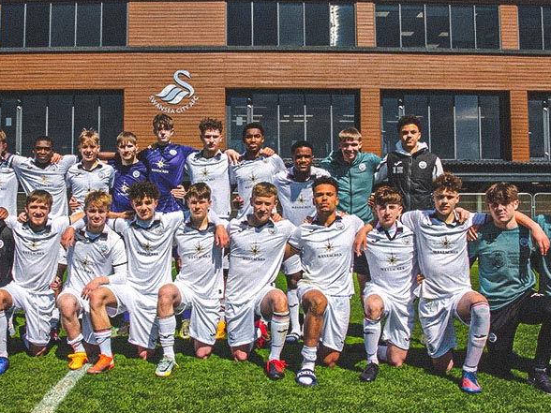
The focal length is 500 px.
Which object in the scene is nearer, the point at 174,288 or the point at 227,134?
the point at 174,288

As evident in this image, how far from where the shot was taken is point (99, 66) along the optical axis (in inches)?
749

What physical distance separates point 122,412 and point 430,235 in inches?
111

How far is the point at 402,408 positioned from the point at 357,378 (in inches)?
23.7

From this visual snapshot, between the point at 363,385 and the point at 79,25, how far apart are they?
19402mm

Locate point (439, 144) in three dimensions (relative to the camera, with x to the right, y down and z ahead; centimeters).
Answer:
(656, -248, 2072)

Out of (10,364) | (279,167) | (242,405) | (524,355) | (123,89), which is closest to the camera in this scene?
(242,405)

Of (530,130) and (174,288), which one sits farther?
(530,130)

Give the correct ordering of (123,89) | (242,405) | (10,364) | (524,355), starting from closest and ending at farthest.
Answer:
(242,405) → (10,364) → (524,355) → (123,89)

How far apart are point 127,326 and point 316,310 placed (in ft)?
8.16

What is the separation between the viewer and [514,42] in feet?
68.1

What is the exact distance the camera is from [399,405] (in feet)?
11.5

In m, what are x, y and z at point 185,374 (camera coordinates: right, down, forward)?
(-0.73, 1.35, 4.00)

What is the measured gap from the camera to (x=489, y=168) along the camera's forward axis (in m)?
20.6

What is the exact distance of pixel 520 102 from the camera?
20.8 meters

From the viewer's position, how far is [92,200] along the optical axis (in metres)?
4.39

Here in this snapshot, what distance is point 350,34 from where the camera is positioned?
20.1 metres

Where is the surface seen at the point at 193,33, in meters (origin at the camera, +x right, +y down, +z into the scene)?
(-3.16, -6.67, 19.15)

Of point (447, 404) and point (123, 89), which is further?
point (123, 89)

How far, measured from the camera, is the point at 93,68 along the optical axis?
19023 millimetres

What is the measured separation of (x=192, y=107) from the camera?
19244 millimetres

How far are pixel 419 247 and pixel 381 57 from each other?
55.7 ft

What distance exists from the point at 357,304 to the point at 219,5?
50.0 feet
